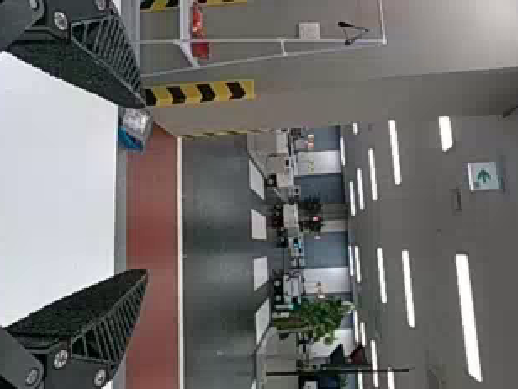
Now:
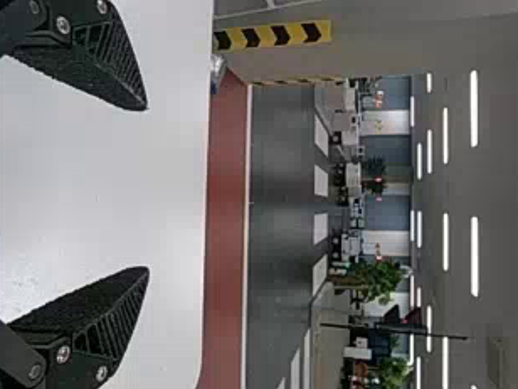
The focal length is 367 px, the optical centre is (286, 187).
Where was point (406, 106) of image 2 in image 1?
[336, 147]
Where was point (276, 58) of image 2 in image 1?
[203, 113]
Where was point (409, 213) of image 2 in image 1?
[347, 248]
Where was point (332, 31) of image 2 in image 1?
[255, 89]
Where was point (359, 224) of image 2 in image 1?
[300, 264]
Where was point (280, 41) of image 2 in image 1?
[205, 98]
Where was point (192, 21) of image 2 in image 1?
[94, 122]
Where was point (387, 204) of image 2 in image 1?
[326, 242]
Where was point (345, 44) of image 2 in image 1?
[269, 100]
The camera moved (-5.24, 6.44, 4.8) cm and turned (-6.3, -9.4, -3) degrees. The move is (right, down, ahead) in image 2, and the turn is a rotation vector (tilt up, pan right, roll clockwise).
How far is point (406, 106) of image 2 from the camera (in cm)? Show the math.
In image 1: (336, 147)
Lens distortion: small
Without the rotation = (336, 147) rotated by (6.3, 9.4, 3) degrees = (404, 108)
Shift in x = 404 - 406 = -2 px, too small to triangulate
Depth by eye: about 1034.8 cm
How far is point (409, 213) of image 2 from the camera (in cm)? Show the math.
In image 1: (347, 248)
Lens distortion: small
Without the rotation = (347, 248) rotated by (6.3, 9.4, 3) degrees = (408, 213)
Shift in x = 408 - 409 = -1 px, too small to triangulate
Depth by eye: about 1036.0 cm
